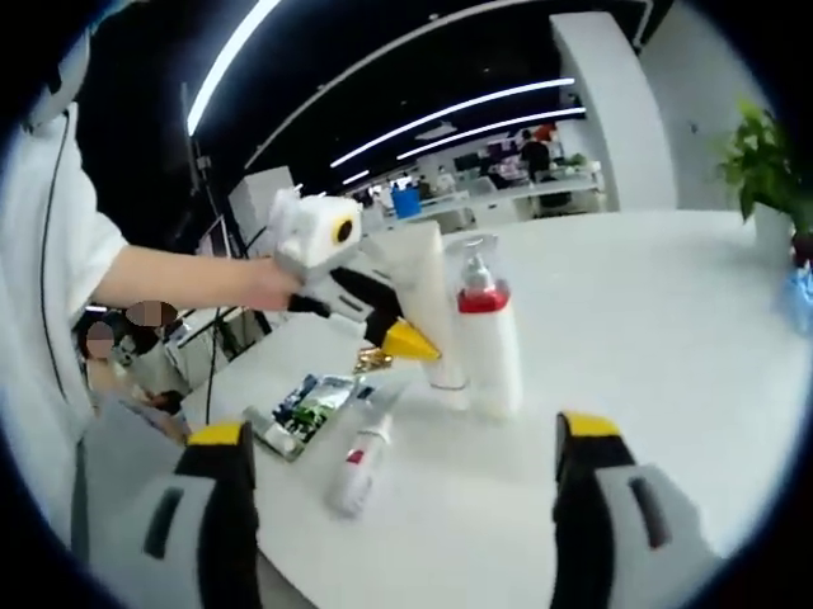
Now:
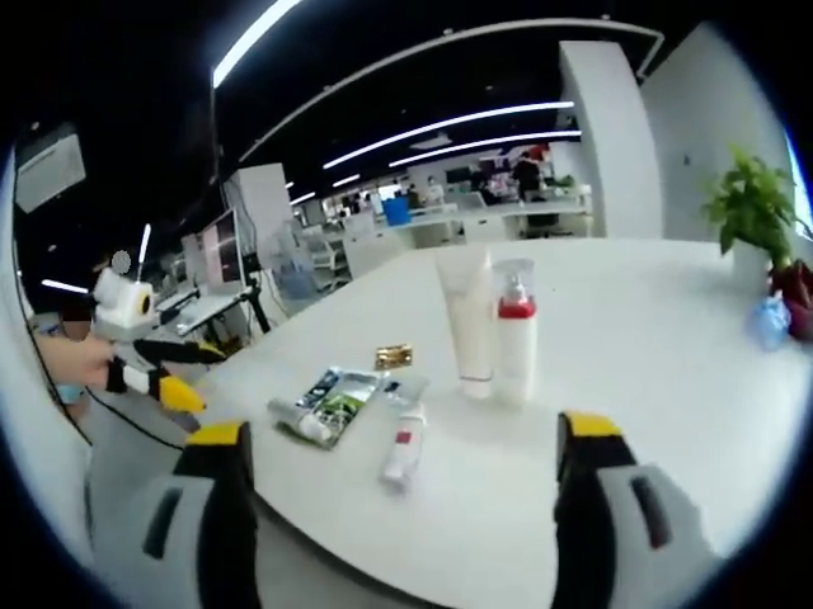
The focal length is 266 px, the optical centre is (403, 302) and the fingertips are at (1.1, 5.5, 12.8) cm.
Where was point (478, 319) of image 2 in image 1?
[437, 316]
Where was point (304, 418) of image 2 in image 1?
[271, 428]
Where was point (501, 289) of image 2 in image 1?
[459, 277]
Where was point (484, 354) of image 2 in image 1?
[452, 358]
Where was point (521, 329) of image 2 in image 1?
[491, 325]
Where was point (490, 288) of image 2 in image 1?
[446, 277]
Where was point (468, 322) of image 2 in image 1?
[425, 321]
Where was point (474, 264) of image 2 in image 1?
[422, 249]
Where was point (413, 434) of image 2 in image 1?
[367, 452]
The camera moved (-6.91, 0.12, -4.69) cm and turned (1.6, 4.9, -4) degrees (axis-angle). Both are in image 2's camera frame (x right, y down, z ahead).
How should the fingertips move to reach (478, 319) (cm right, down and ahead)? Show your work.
Match in image 1: (437, 316)
Lens distortion: small
Corrected for the turn = (437, 316) rotated by (-1.6, -4.9, 4) degrees = (413, 325)
Disparity in x = 413 − 478 = -65 px
Pixels from centre = 413 − 403 = 10 px
Depth = (focal length × move right − pixels from centre × move ahead) / disparity = (266 × (-6.91) − 10 × (-4.69)) / (-65) = (-1838.06 − (-46.9)) / (-65) = -1791.16 / (-65) = 27.6 cm
Right of the camera ≈ 7.9 cm
Down from the camera ≈ 1.7 cm
Offset = (right, down, depth) − fingertips = (7.9, 1.7, 27.6) − (1.1, 5.5, 12.8) = (6.8, -3.8, 14.8) cm
Is that point where the fingertips would close? no
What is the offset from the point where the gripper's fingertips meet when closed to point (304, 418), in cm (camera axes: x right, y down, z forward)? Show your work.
Match in image 1: (271, 428)
Lens distortion: too large to triangulate
Depth ≈ 29.6 cm
Right of the camera ≈ -12.5 cm
Down from the camera ≈ 14.5 cm
Offset = (right, down, depth) − fingertips = (-12.5, 14.5, 29.6) − (1.1, 5.5, 12.8) = (-13.6, 9.0, 16.8) cm
Is that point where the fingertips would close? no
